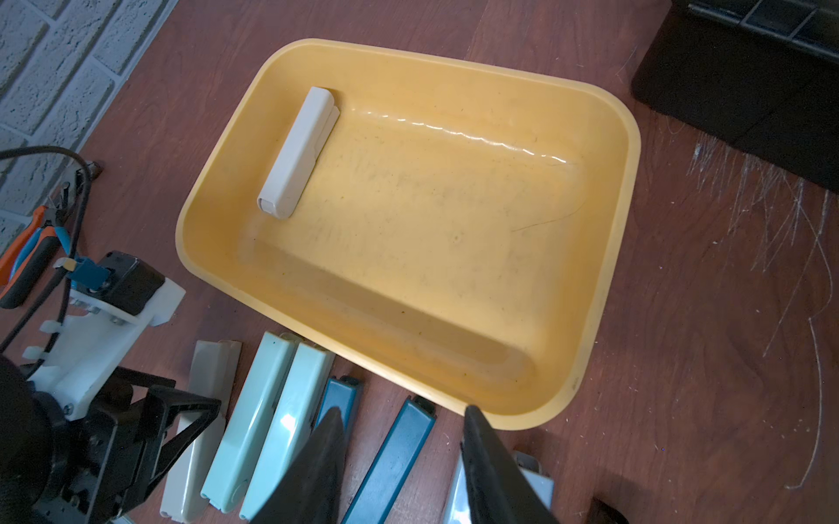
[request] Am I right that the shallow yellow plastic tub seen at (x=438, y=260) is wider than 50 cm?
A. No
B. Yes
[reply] A. No
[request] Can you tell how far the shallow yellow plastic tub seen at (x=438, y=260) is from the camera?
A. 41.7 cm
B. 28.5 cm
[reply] B. 28.5 cm
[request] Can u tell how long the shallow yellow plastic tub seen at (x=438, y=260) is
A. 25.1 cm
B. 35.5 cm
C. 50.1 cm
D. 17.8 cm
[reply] B. 35.5 cm
